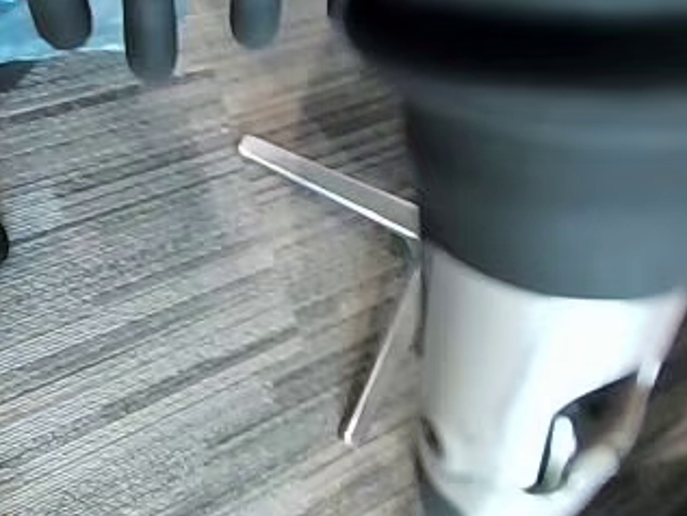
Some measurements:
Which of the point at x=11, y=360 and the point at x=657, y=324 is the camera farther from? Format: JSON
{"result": "point at x=11, y=360"}
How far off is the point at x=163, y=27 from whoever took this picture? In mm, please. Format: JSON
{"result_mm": 152}
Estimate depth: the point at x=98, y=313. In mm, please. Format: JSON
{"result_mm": 570}
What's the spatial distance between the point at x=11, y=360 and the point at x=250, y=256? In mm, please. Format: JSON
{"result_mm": 243}
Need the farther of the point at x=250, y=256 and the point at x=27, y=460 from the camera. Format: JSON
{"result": "point at x=250, y=256"}
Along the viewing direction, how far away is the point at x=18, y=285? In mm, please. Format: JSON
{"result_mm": 530}
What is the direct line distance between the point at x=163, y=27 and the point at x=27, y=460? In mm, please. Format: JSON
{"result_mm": 500}
